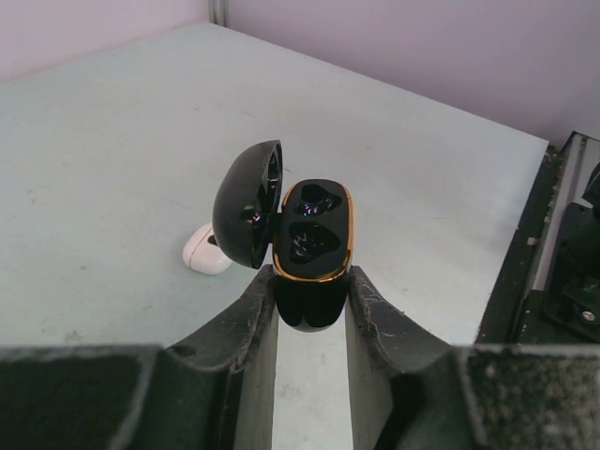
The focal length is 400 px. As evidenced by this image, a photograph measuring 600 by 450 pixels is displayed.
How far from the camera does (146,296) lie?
1.150ft

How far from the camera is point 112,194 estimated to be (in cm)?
44.1

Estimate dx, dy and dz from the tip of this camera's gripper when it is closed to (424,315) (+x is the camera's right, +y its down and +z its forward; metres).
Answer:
(0.105, 0.063, 0.204)

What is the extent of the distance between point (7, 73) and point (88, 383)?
2.428ft

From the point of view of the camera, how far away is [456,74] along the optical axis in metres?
0.669

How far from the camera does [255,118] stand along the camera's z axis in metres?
0.577

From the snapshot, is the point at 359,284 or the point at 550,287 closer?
the point at 359,284

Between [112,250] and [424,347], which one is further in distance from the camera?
[112,250]

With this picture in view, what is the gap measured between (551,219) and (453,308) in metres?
0.202

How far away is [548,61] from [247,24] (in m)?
0.581

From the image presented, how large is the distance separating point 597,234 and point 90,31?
2.526 feet

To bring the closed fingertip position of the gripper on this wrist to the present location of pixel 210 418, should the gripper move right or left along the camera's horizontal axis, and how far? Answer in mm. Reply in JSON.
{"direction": "left", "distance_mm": 18}

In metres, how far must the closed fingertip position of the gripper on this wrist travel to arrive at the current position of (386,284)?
0.243

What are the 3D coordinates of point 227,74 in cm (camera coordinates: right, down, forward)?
(-11.9, -24.9, 67.4)

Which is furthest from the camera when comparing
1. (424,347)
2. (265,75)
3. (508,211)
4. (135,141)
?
(265,75)

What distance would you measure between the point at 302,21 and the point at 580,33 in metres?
0.473

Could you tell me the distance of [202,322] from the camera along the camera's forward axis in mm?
336

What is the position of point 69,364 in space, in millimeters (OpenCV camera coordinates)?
(-19, 12, 34)

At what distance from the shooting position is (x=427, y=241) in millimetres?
422

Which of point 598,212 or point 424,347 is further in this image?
point 598,212

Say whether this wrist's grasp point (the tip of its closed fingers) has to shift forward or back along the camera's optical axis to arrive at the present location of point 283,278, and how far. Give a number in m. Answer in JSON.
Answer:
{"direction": "back", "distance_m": 0.038}

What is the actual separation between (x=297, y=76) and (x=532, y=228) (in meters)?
0.445

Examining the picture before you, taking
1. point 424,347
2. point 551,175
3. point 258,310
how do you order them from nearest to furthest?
point 424,347
point 258,310
point 551,175

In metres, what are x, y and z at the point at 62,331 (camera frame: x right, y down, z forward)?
(-0.185, 0.083, 0.323)

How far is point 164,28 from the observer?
789 mm

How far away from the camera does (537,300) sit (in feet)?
1.200

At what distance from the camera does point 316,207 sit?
0.434 ft
